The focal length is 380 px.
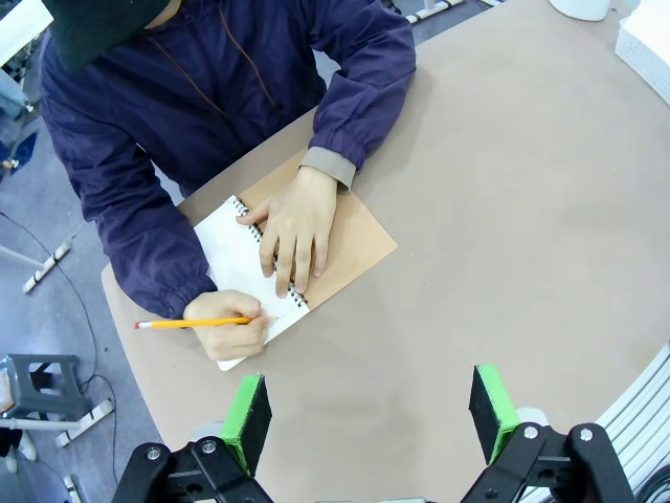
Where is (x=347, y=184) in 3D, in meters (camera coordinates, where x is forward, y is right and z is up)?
(0.476, 0.016, 0.091)

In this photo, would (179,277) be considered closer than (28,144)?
Yes

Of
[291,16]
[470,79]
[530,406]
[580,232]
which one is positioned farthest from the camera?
[470,79]

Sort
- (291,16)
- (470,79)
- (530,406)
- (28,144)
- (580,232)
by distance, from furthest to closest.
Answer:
(28,144)
(470,79)
(291,16)
(580,232)
(530,406)

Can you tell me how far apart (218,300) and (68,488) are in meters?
2.016

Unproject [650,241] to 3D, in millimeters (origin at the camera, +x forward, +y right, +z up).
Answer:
(389, 432, 21)

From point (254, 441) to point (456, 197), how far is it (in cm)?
42.7

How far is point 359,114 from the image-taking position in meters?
0.469

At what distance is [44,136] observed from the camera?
2.279 metres

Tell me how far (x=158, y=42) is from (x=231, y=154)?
24.1 cm

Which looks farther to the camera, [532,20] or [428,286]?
[532,20]

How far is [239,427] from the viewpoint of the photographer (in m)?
0.103

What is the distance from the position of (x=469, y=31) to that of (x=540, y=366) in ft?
1.790

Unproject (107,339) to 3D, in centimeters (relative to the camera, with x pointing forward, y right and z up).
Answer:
(158.3, -110.3, -39.7)

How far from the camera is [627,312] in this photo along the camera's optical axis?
1.231 feet

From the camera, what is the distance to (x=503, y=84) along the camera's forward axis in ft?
1.665

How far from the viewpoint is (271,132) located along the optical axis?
1.979 ft

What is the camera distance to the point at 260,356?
46.9cm

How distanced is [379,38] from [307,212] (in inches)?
10.64

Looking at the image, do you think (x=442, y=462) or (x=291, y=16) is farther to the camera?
(x=291, y=16)

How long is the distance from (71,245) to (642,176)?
7.909ft

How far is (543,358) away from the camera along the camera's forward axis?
0.390 meters

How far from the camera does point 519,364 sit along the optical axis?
39.6cm
